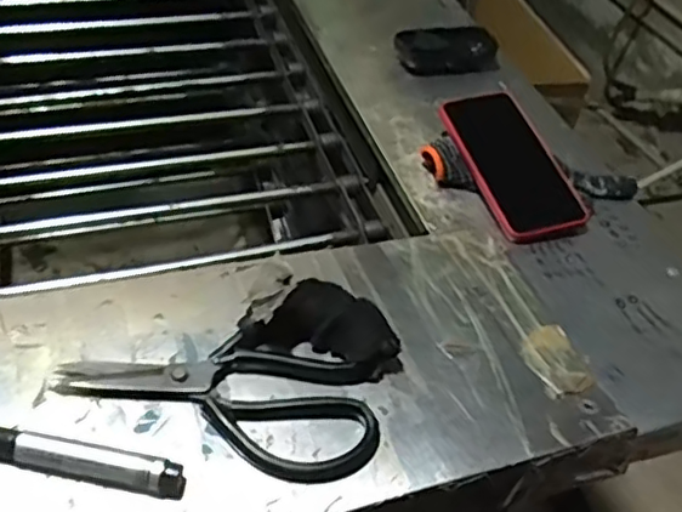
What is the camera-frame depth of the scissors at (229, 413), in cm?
45.7
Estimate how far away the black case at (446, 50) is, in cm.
78.4
